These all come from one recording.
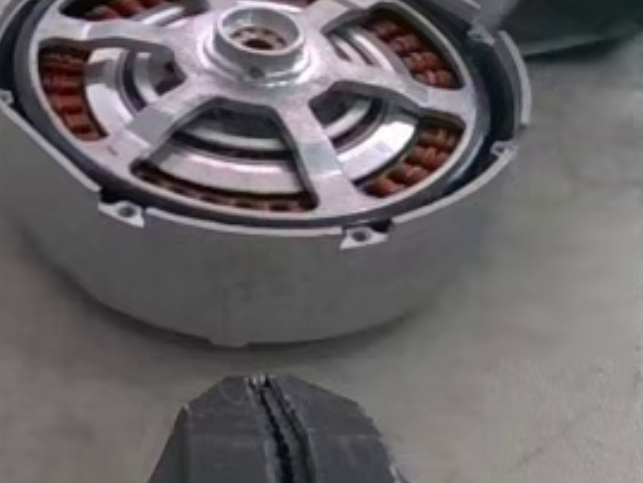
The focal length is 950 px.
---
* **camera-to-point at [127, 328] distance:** 5.6 in
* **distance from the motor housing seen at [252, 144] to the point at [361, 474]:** 3.5 in
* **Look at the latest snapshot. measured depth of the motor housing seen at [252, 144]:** 6.1 in
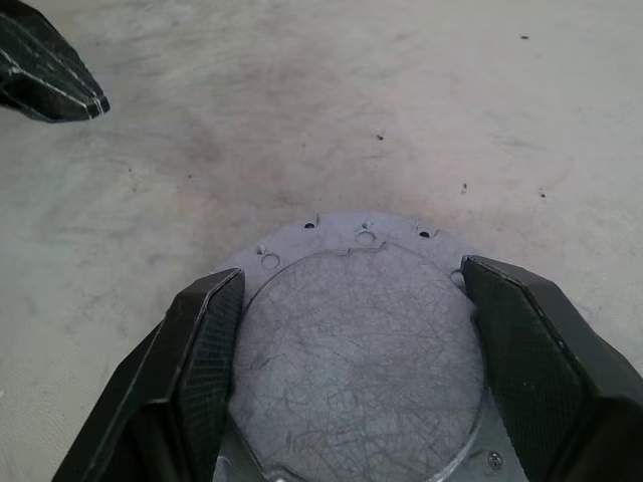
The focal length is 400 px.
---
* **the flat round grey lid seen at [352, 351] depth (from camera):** 3.4 in
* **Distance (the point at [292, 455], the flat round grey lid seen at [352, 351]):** 0.9 in
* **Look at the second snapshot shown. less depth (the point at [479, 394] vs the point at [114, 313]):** The point at [479, 394]
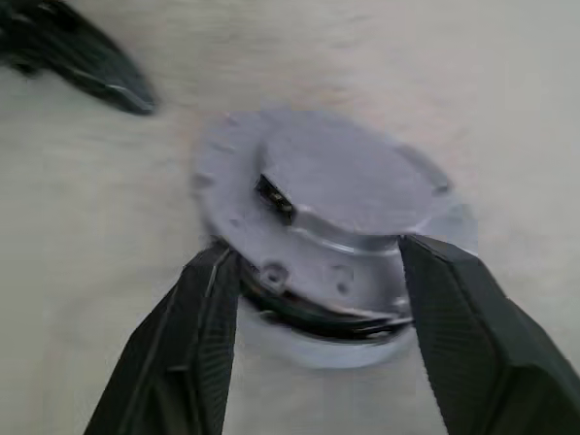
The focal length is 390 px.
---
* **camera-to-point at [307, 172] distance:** 4.4 in
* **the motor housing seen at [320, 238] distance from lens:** 4.1 in
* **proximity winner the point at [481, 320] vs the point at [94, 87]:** The point at [481, 320]
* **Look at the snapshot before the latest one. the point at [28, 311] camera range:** 5.8 in
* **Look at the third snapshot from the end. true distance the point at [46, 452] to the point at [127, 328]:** 1.0 in
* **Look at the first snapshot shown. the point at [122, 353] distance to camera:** 5.4 in
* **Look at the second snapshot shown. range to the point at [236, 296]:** 3.7 in
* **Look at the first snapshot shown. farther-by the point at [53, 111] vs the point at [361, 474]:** 3.1 in
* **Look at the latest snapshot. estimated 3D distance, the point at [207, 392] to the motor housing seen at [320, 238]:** 2.0 in
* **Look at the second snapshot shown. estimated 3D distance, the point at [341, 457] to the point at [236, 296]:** 1.6 in
